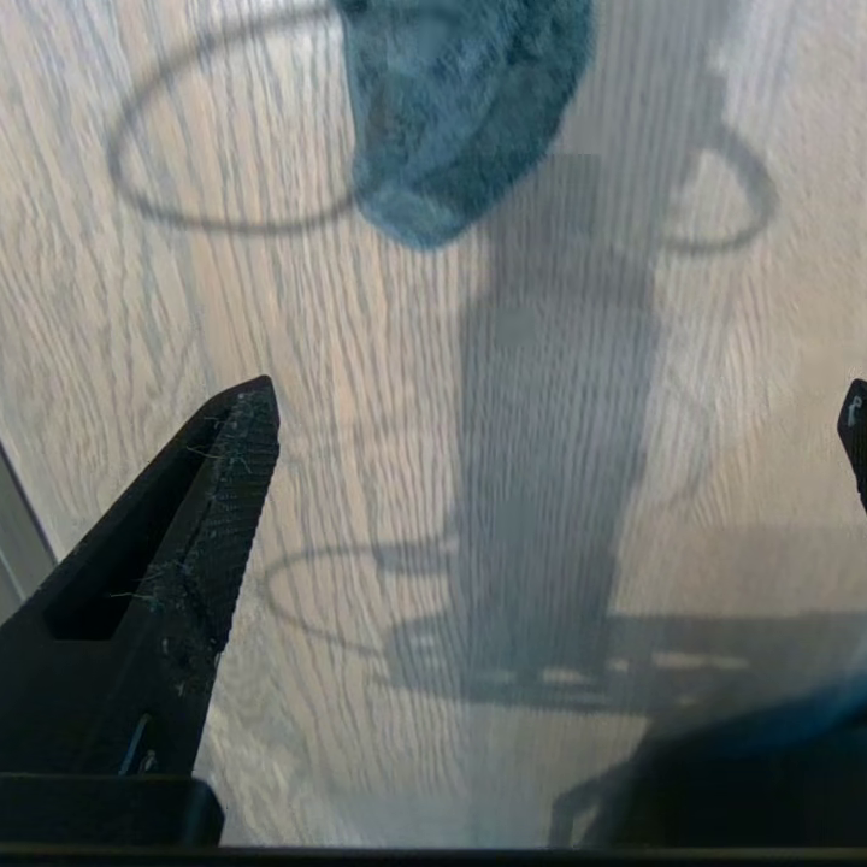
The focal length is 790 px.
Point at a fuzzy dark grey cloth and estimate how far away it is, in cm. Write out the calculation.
Location: (466, 68)
Opposite edges: (354, 124), (558, 124)
Size in the image = 558 - 354 = 204 px
Real size ≈ 8.0 cm
Depth = focal length · real size / size in the image = 790 · 8.0 / 204 = 31.0 cm
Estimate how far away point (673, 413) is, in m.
0.406
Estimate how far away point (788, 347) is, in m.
0.382
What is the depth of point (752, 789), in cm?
49.7
